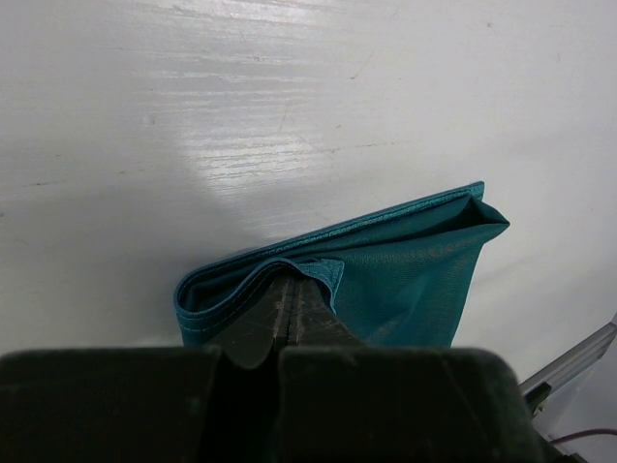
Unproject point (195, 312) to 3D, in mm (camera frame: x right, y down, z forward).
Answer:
(-39, 28, 131)

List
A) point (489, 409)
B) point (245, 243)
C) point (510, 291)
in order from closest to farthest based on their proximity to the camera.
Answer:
point (489, 409) < point (245, 243) < point (510, 291)

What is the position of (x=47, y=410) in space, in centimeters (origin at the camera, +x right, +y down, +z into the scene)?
(-2.2, 1.5, 3.1)

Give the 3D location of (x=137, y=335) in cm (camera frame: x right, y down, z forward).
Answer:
(-5.9, 3.6, 13.0)

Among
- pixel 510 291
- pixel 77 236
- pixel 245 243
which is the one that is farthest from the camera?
pixel 510 291

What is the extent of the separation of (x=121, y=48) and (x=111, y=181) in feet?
0.111

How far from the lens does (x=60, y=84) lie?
0.087 meters

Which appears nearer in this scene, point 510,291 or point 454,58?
point 454,58

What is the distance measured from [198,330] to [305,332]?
63 millimetres

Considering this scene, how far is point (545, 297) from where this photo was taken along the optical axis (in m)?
0.348

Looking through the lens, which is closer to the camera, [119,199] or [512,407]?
[512,407]

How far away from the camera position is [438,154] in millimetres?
170

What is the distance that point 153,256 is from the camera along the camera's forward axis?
12.0cm

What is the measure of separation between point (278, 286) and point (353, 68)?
0.076m

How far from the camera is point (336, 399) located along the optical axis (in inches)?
1.23

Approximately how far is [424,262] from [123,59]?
0.155 metres

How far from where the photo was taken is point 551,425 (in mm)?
700

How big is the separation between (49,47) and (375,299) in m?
0.157

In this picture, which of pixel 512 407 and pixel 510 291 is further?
pixel 510 291

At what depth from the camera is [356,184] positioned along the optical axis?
15.2 centimetres

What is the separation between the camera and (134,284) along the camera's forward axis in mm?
120

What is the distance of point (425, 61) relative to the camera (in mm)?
142

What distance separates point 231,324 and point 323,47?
3.42 inches
